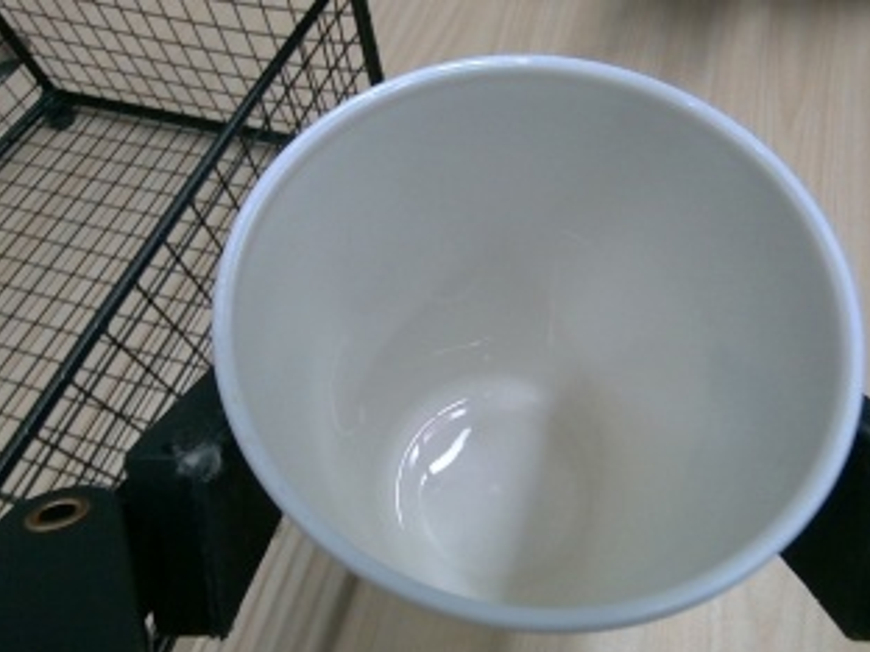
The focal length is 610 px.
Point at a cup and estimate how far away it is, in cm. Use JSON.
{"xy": [533, 335], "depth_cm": 11.7}
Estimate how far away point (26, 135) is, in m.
0.320
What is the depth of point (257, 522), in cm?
7.8
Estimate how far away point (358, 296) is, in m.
0.086
